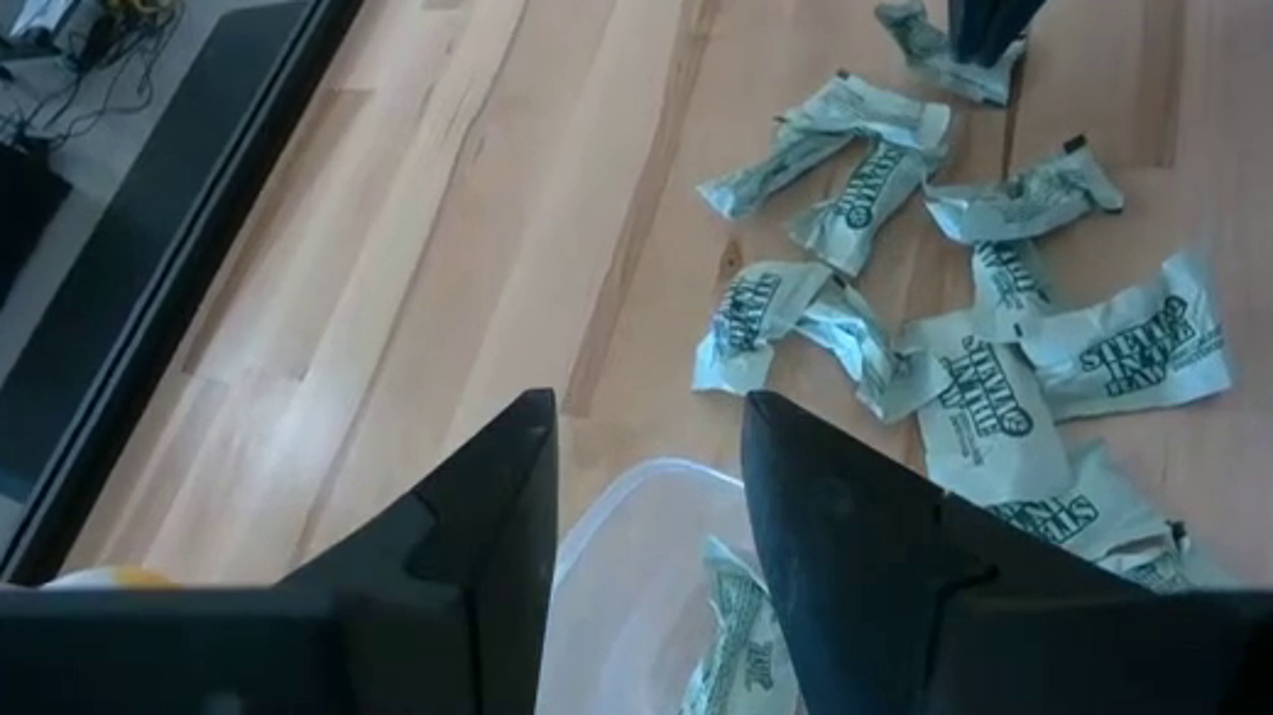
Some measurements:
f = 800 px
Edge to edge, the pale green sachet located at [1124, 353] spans 3 centimeters.
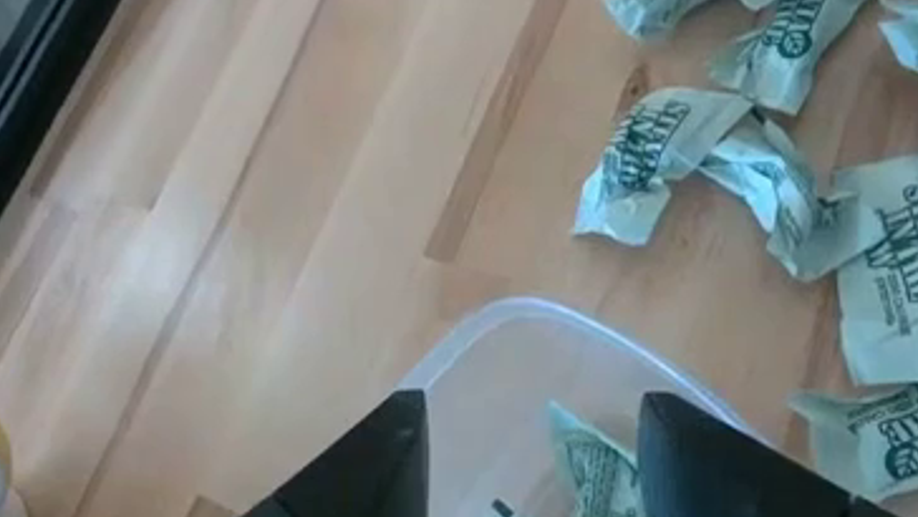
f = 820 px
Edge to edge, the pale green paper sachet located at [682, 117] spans 2 centimeters.
